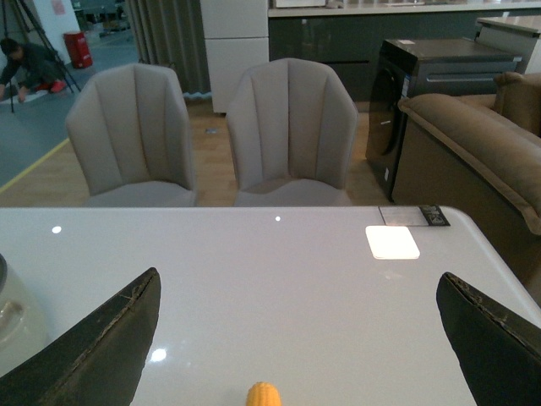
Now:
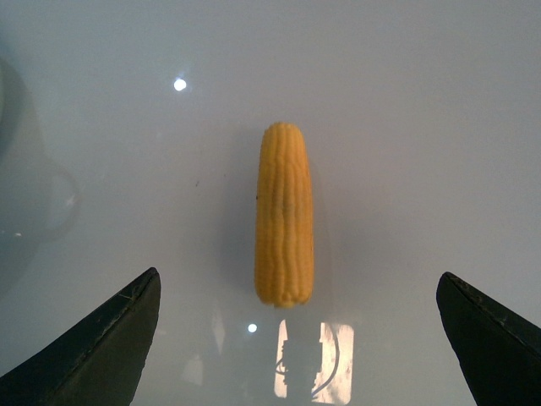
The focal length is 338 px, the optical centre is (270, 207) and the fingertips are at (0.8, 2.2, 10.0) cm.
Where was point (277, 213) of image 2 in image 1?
out of view
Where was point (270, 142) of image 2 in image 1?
[253, 398]
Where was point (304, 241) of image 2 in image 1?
out of view
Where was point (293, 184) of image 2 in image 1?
out of view
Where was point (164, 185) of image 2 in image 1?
out of view
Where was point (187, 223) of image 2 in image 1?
out of view
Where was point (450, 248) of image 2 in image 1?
out of view
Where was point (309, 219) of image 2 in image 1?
out of view
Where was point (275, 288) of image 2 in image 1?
out of view
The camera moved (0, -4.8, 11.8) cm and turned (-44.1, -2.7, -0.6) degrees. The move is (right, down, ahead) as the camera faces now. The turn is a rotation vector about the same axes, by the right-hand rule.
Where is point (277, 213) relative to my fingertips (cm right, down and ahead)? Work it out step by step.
In image 1: out of view, so can't triangulate
Depth by eye ~ 26.5 cm
Right of the camera = (x - centre x) * depth / focal length = (277 - 270) * 26.5 / 338 = 0.5 cm
Down from the camera = (y - centre y) * depth / focal length = (213 - 207) * 26.5 / 338 = 0.5 cm
From the fingertips = (right, down, depth) - fingertips = (0.5, 0.5, 26.5) - (0.8, 2.2, 10.0) = (-0.3, -1.7, 16.5) cm
Would closing now pinch that exact spot? no
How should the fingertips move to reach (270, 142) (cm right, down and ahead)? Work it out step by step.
In image 1: (253, 398)
Lens distortion: small, but the parallax is too slight for a reliable depth
Depth by eye ~ 28.9 cm
Right of the camera = (x - centre x) * depth / focal length = (270 - 270) * 28.9 / 338 = 0.0 cm
Down from the camera = (y - centre y) * depth / focal length = (142 - 207) * 28.9 / 338 = -5.6 cm
From the fingertips = (right, down, depth) - fingertips = (0.0, -5.6, 28.9) - (0.8, 2.2, 10.0) = (-0.8, -7.8, 18.9) cm
Would closing now pinch that exact spot? no
